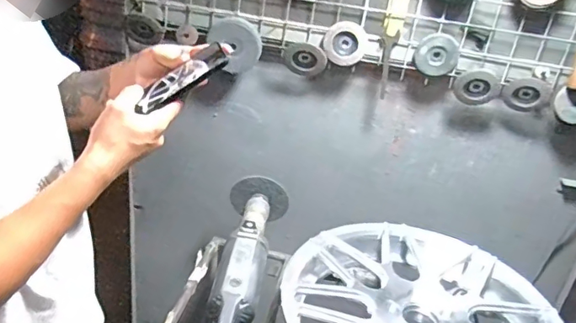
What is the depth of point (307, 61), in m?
1.080
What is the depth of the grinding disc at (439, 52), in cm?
104.0
